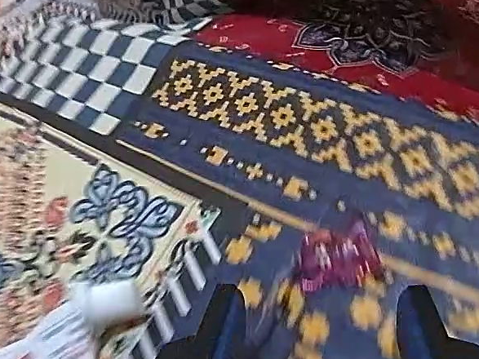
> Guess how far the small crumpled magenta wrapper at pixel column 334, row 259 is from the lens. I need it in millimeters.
156 mm
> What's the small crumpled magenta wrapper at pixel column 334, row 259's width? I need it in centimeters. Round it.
3 cm
